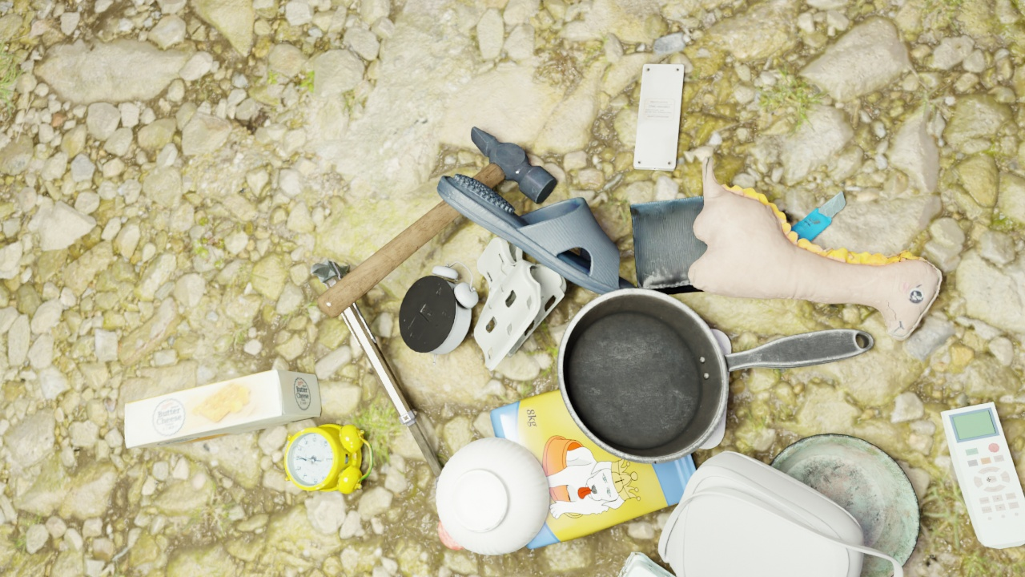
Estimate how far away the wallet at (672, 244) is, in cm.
87.1
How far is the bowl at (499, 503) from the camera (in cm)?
73.5
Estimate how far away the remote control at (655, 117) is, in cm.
90.9
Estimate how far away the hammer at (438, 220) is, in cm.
86.6
